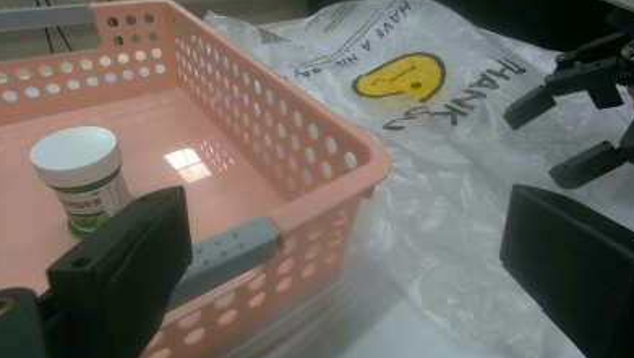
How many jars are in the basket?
Just one.
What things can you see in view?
A basket, a small lidded jar, a plastic bag and dark gripper parts.
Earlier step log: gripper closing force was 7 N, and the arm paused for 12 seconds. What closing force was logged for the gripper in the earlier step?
7 N.
Kindly provide the distance between the jar at (81, 174) and the point at (329, 141). Report lengths in centimetres. No need to be exact. Return JSON.
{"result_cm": 13}
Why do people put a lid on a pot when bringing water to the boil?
The lid keeps heat and steam in, so the water boils sooner.
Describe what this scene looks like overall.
A pink plastic basket with round holes and grey handles sits on the left, holding a small container with a white lid. Beside it is a crumpled, translucent plastic bag with printing on it. Dark gripper parts show in the lower corners and at the upper right.
